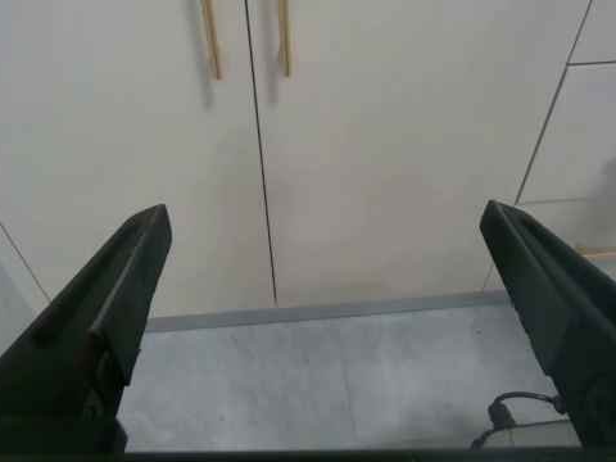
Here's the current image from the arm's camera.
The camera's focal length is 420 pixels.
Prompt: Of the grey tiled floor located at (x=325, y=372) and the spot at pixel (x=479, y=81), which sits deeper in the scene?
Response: grey tiled floor located at (x=325, y=372)

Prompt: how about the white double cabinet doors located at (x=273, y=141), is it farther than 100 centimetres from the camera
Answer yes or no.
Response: no

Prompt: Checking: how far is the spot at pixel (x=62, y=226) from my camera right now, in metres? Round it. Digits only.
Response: 0.63

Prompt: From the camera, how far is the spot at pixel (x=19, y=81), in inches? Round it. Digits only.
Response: 19

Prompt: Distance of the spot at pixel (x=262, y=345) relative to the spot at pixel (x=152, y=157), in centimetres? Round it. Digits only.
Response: 46

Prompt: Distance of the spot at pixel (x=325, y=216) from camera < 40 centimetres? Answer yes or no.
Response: no

